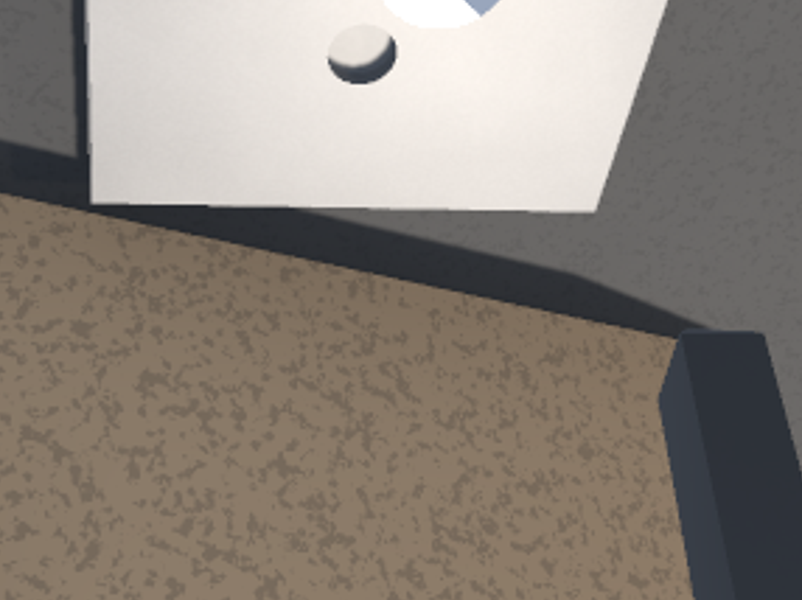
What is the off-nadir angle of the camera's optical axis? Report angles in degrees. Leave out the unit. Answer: 46
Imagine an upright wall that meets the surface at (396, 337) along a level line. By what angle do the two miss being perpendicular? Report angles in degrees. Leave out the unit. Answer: 75
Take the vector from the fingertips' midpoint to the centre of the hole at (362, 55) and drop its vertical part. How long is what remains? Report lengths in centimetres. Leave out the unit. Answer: 1.6
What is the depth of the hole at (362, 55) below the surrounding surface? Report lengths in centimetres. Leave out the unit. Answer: 0.3
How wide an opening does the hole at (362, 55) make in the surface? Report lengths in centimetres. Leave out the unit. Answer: 1.1
